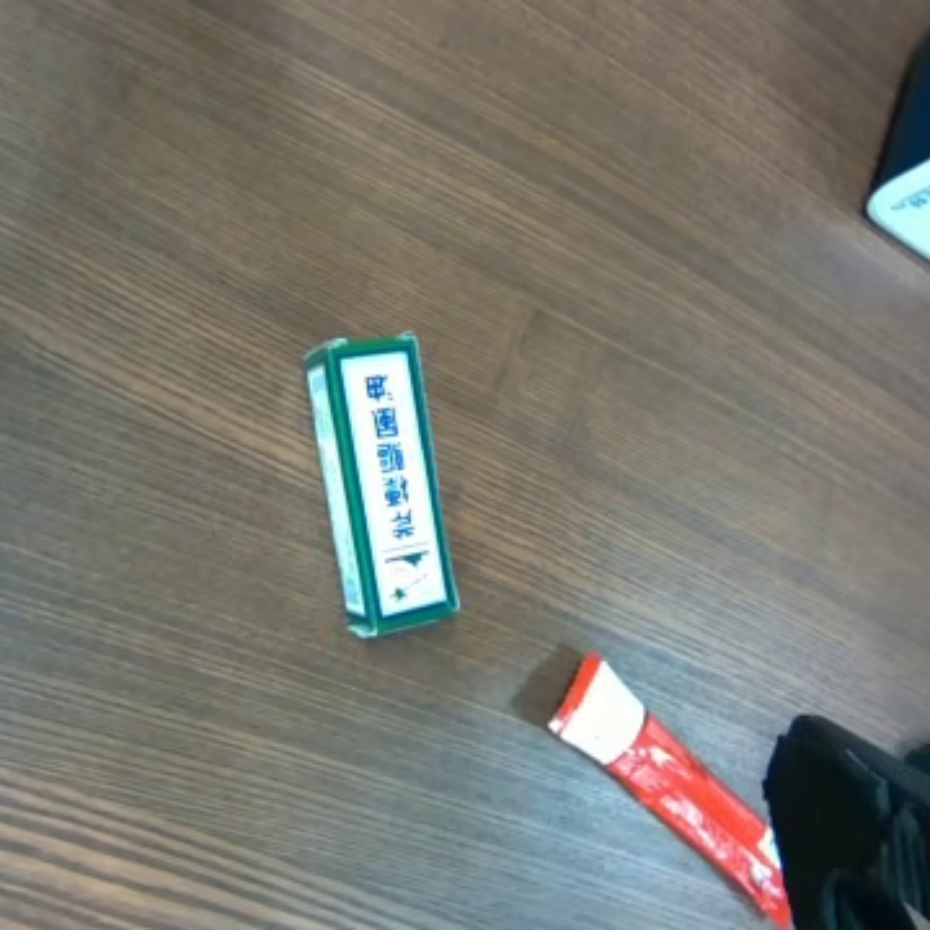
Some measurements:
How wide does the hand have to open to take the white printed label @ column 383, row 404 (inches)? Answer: The width across the white printed label @ column 383, row 404 works out to 0.9 inches.
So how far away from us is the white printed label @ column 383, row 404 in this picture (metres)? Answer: From the lens, the white printed label @ column 383, row 404 is about 0.273 metres away.
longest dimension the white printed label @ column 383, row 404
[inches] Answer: Taking its longest dimension, the white printed label @ column 383, row 404 measures about 3.3 inches.
